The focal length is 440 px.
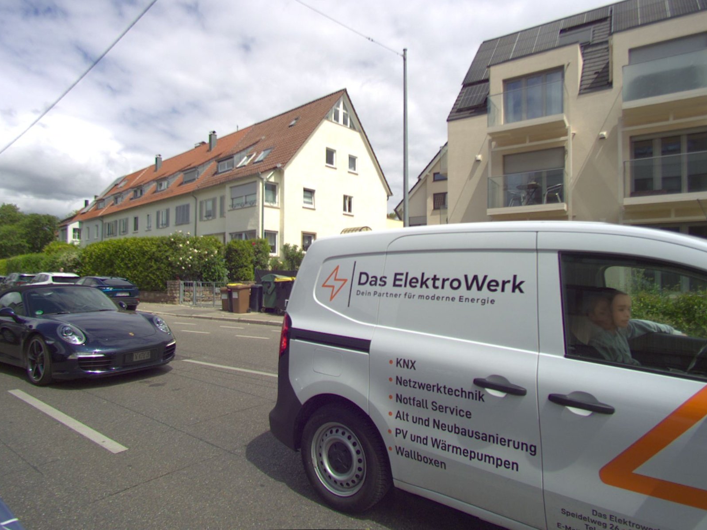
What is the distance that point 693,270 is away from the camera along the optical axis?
1843 mm

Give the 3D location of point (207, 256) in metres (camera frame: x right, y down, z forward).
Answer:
(-7.44, -0.43, 21.94)

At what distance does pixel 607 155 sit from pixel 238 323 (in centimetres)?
1317

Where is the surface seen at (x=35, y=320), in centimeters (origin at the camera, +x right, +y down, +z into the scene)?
(-428, 73, 564)

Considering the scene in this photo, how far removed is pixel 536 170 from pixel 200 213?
82.9ft

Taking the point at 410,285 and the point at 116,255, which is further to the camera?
the point at 116,255

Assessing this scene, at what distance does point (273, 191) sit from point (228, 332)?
66.4 feet

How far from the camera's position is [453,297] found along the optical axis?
96.6 inches

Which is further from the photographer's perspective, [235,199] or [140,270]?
[235,199]

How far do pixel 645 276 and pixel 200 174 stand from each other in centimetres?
3634

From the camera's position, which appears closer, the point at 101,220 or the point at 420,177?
the point at 420,177

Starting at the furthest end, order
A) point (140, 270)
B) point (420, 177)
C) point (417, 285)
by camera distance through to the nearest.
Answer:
point (420, 177)
point (140, 270)
point (417, 285)

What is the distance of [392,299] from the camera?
8.70 ft

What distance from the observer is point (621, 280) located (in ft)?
6.88

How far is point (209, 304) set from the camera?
68.4ft

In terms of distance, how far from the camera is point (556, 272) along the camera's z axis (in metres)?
2.22

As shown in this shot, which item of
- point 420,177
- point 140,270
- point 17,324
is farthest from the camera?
point 420,177

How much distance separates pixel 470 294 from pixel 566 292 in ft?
1.47

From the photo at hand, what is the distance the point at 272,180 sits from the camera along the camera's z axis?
86.9 feet

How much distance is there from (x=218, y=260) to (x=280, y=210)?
6.16 metres

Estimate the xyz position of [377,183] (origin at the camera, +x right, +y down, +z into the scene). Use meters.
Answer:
(1.75, -6.03, 33.74)

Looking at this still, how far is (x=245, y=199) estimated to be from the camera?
88.4ft

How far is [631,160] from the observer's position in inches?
576
